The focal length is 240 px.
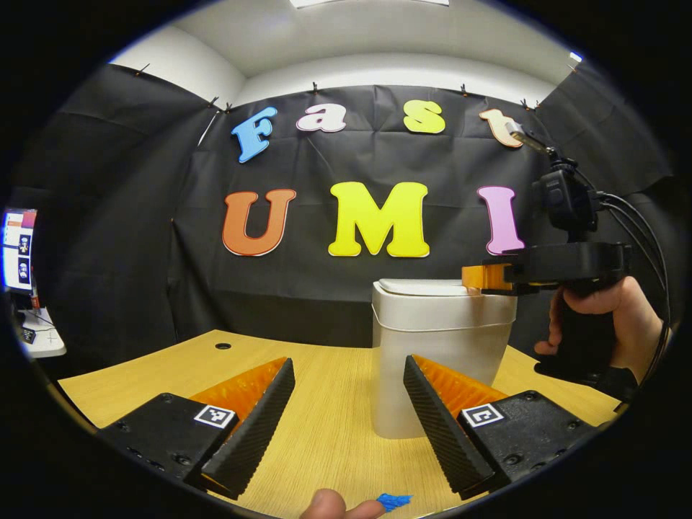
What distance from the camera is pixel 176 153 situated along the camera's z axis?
679 mm

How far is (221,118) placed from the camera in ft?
2.733

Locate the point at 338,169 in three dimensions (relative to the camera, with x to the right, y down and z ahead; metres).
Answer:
(-0.030, -0.377, 0.787)

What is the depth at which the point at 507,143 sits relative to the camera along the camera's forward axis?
664 mm

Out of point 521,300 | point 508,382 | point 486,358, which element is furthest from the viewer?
point 521,300

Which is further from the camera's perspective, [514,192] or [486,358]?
[514,192]

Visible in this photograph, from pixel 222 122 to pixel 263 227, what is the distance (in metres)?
0.724

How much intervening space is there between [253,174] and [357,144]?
1.421ft

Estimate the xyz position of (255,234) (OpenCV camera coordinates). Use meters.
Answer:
(-0.331, -0.104, 0.794)

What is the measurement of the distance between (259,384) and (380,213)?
0.723 m

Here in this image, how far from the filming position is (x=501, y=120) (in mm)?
669

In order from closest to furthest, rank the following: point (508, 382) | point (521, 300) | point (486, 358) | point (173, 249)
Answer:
point (486, 358) → point (508, 382) → point (521, 300) → point (173, 249)

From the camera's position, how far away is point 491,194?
0.670 metres

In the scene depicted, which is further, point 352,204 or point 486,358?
point 352,204

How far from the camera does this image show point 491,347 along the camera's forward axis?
234 mm

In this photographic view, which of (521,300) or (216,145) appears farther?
(216,145)

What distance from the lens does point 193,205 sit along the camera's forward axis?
758mm

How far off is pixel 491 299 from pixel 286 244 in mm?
673

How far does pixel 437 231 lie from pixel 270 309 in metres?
0.634

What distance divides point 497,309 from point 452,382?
0.600 feet

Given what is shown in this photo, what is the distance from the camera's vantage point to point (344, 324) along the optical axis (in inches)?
27.47

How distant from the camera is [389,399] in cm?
25.0

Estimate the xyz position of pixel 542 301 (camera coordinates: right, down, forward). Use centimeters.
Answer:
(71.4, 17.1, 59.8)
